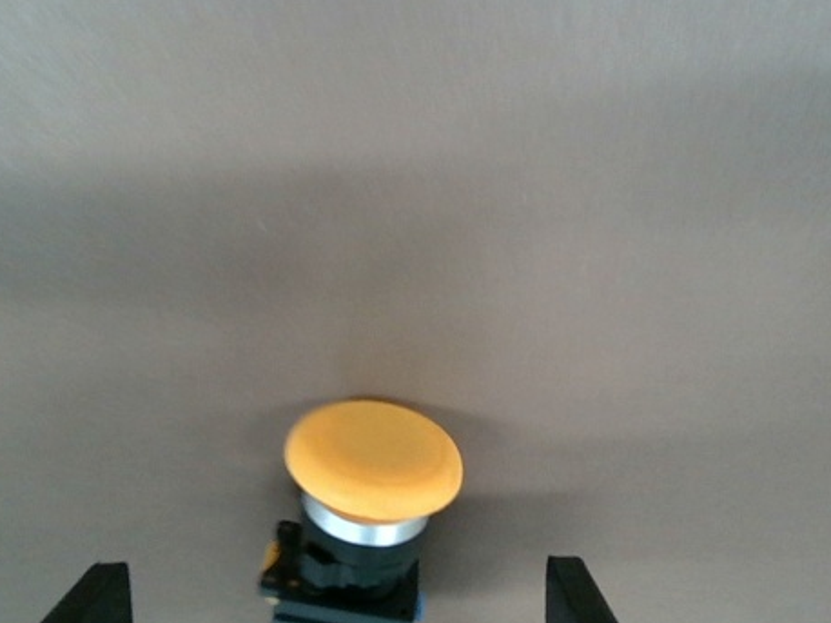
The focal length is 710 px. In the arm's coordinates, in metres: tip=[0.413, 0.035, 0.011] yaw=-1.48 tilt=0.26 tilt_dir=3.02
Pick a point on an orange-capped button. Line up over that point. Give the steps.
Orange-capped button: pixel (371, 460)
Where the gripper would land: (342, 575)
Error right in the image ≈ 0.008 m
Error up in the image ≈ 0.034 m
Image right, in the arm's axes = (cos(yaw), sin(yaw)) = (cos(-1.48), sin(-1.48)) = (0.091, -0.996)
Image up, in the arm's axes = (-sin(yaw), cos(yaw)) = (0.996, 0.091)
Move = error right × image right + error up × image up = 0.008 × (0.091, -0.996) + 0.034 × (0.996, 0.091) = (0.035, -0.005) m
New position = tip + move = (0.413, 0.035) + (0.035, -0.005) = (0.448, 0.030) m
Length of the move = √(0.035² + (-0.005)²) = 0.035 m
Lined up before moving (within 0.02 m)? 0.035 ≥ 0.02, so no
